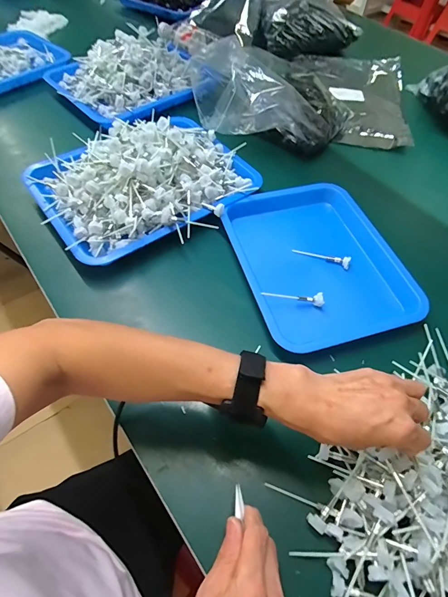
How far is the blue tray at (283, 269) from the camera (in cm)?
50.9
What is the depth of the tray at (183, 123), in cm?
54.0
